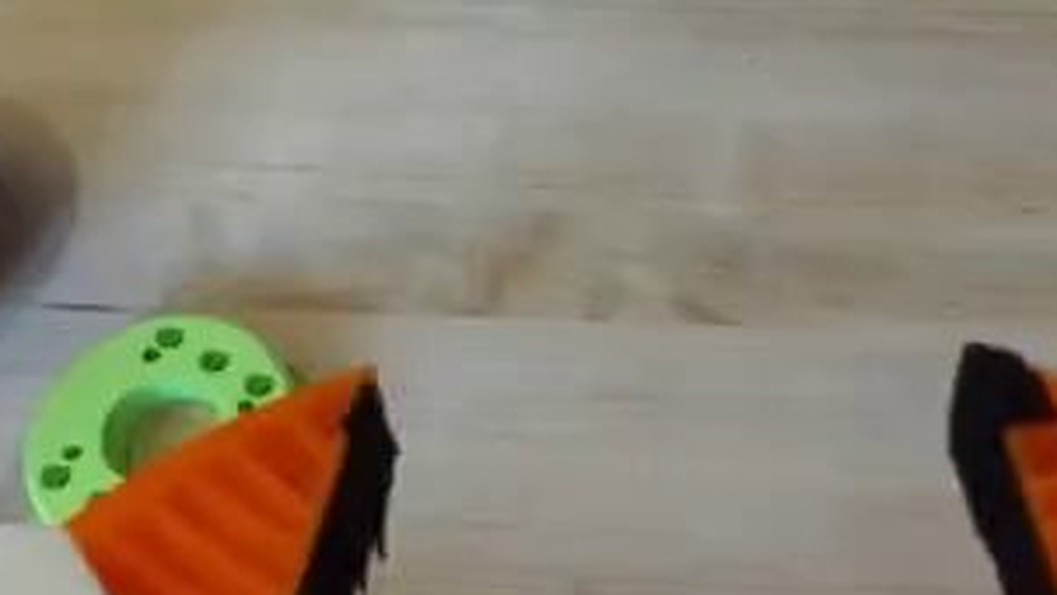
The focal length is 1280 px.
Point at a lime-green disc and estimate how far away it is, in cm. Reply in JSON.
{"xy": [183, 372], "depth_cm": 43.4}
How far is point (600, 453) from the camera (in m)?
0.437
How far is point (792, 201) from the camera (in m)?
0.485
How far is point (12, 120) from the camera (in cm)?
51.8
